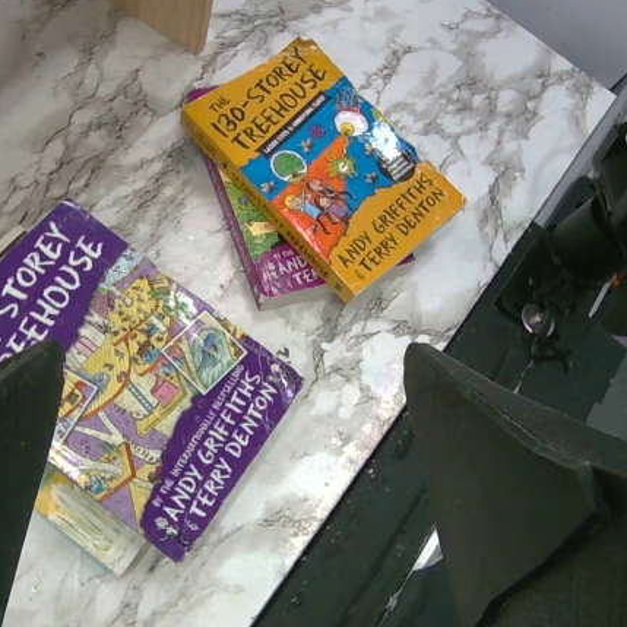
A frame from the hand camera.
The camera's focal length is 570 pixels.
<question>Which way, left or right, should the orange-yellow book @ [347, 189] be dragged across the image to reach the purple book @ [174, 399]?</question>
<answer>Left</answer>
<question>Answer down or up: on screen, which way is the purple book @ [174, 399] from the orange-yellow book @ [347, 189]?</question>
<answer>Down</answer>
